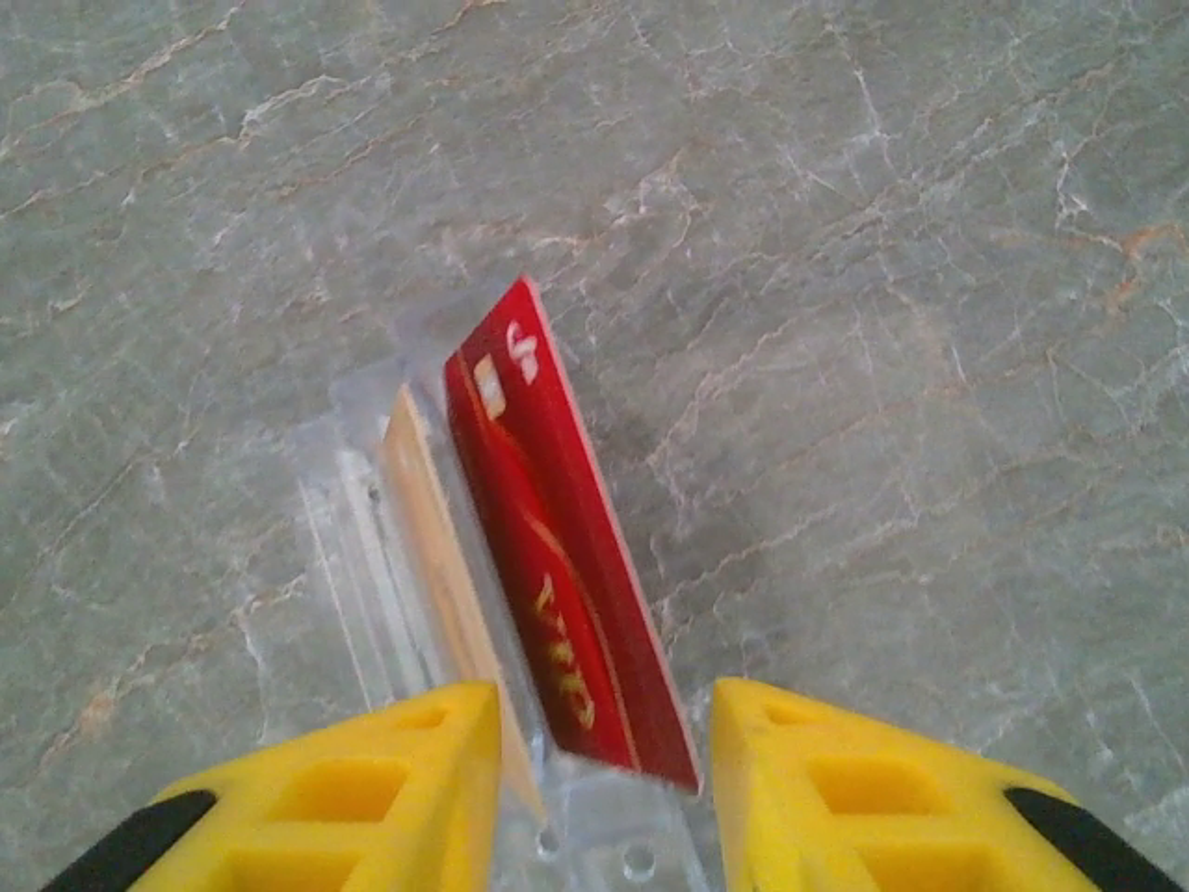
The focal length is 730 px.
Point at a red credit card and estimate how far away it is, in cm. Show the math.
Pixel: (563, 562)
Opposite edges: (482, 321), (632, 769)
Size in the image = sqrt((632 - 482)^2 + (769 - 321)^2) = 472 px
True size: about 8.3 cm
Depth = focal length * true size / size in the image = 730 * 8.3 / 472 = 12.8 cm
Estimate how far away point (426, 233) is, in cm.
23.4
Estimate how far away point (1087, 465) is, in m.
0.205
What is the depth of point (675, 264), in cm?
22.3
